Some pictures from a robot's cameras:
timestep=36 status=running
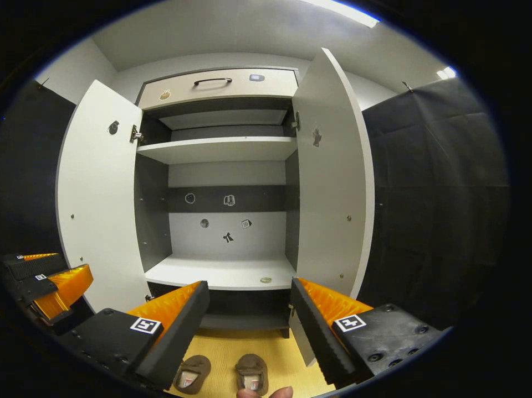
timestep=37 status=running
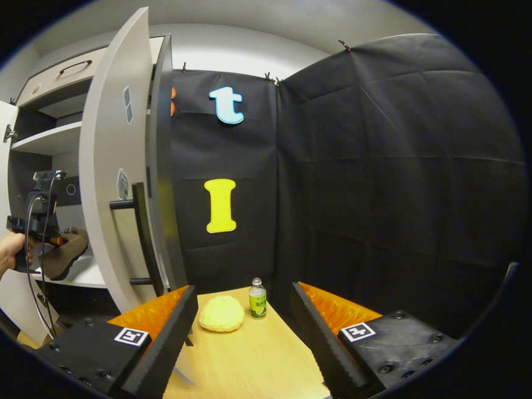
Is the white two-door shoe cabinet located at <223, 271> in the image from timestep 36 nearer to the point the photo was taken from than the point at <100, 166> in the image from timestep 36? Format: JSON {"estimate": false}
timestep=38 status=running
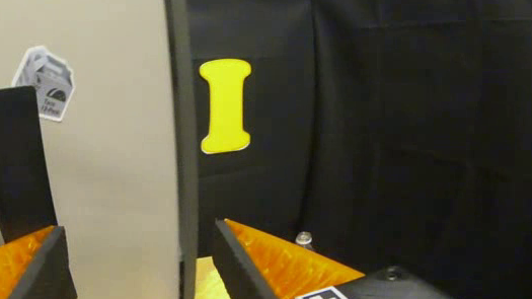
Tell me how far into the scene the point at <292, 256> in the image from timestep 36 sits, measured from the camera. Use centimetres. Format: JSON {"estimate_cm": 59.4}
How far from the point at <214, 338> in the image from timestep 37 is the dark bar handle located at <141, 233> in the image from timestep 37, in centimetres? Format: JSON {"estimate_cm": 68.0}
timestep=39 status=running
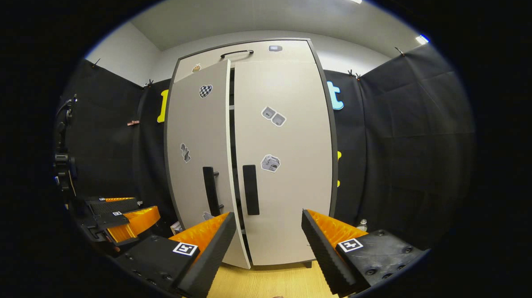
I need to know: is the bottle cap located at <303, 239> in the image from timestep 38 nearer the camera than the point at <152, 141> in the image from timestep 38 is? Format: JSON {"estimate": false}
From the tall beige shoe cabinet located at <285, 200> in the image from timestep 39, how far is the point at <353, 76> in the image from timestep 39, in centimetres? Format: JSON {"estimate_cm": 146.8}
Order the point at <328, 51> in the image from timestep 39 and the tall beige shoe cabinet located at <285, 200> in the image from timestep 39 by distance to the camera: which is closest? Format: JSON {"estimate": "tall beige shoe cabinet located at <285, 200> in the image from timestep 39"}
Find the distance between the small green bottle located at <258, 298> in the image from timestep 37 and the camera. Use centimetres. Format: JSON {"estimate_cm": 66.1}
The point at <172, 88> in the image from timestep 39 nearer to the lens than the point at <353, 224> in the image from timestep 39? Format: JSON {"estimate": true}
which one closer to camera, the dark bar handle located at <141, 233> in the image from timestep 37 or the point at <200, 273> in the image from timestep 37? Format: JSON {"estimate": "dark bar handle located at <141, 233> in the image from timestep 37"}
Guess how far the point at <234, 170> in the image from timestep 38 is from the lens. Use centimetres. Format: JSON {"estimate_cm": 114.8}
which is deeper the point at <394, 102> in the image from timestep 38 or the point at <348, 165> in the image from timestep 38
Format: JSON {"estimate": "point at <348, 165> in the image from timestep 38"}
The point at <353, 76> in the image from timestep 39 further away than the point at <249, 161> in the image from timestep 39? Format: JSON {"estimate": true}
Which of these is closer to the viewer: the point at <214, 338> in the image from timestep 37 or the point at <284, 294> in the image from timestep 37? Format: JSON {"estimate": "point at <214, 338> in the image from timestep 37"}
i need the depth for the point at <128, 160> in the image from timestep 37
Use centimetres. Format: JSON {"estimate_cm": 21.6}
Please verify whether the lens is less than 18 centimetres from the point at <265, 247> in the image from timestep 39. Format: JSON {"estimate": false}
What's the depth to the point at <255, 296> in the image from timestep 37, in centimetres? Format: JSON {"estimate_cm": 66.0}
